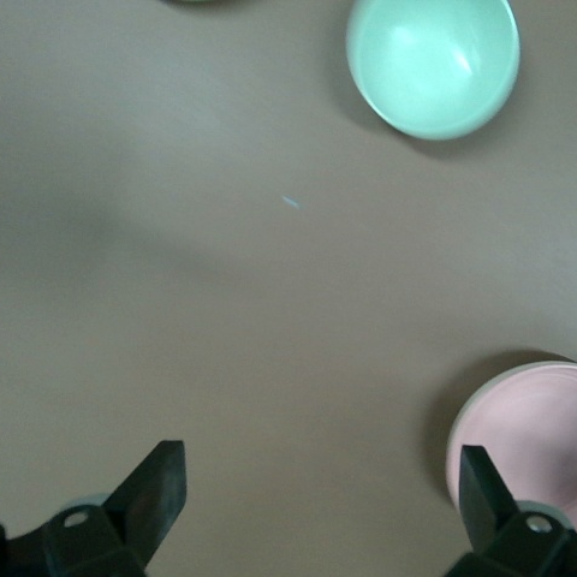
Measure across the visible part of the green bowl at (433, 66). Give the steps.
Actual size ≈ 13.6 cm
Opposite edges: (349, 70), (518, 70)
Size in the image = 518 - 349 = 169 px
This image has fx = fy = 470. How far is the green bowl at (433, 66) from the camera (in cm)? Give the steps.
Distance from the camera = focal length × actual size / size in the image = 470 × 13.6 / 169 = 37.8 cm
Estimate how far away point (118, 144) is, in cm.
44.3
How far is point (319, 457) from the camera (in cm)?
49.2
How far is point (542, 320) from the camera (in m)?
0.459
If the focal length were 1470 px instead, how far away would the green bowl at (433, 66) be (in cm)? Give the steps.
Distance from the camera = focal length × actual size / size in the image = 1470 × 13.6 / 169 = 118.3 cm
